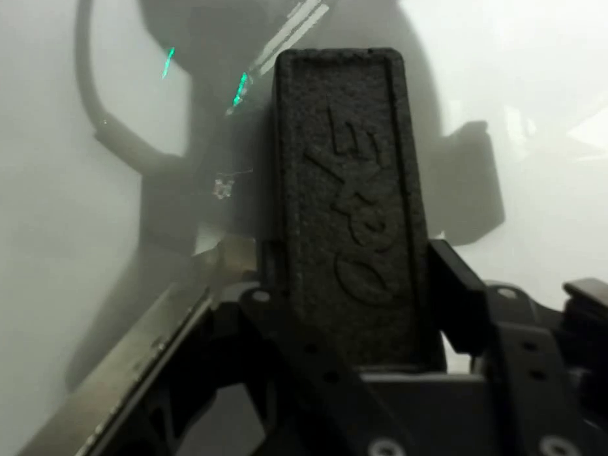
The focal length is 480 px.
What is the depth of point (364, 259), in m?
0.150
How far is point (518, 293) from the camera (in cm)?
12.6
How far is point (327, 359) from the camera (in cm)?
9.2
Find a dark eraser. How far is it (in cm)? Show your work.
Position in the image: (350, 216)
Opposite edges: (329, 50), (368, 364)
Size in the image = sqrt((368 - 329)**2 + (364 - 50)**2) = 316 px
Physical size ~ 10.7 cm
Distance = focal length * physical size / size in the image = 480 * 10.7 / 316 = 16.3 cm
